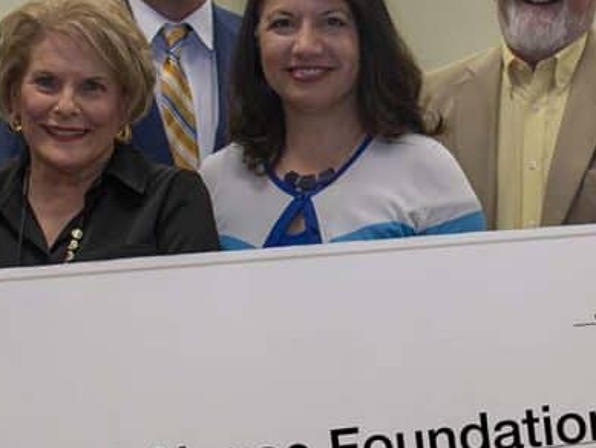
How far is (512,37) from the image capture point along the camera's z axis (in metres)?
2.60

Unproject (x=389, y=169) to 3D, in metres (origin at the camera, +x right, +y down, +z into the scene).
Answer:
(0.16, -0.09, 2.22)

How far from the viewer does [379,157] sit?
2.23 m

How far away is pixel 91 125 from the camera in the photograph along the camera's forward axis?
6.69 ft

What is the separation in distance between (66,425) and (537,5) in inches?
51.7

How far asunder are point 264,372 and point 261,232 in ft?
1.31

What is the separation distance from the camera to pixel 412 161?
2.23 m

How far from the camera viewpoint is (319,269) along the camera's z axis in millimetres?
1893

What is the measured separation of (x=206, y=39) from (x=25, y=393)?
46.7 inches

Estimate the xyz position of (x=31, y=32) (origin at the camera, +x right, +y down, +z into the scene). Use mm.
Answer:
(-428, -306, 2072)

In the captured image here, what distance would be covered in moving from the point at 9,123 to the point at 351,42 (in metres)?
0.60

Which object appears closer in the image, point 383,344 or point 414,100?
point 383,344

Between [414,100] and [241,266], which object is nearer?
[241,266]

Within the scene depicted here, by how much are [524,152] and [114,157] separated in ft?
2.94

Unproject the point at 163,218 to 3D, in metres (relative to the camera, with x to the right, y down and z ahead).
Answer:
(-0.21, -0.01, 2.04)

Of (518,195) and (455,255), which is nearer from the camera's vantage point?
(455,255)

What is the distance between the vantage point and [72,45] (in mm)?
2060

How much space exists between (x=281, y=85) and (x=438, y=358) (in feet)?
1.93

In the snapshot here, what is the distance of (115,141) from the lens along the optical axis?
2121 millimetres

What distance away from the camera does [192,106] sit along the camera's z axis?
2.71 m

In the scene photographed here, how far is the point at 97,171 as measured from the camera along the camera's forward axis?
82.6 inches
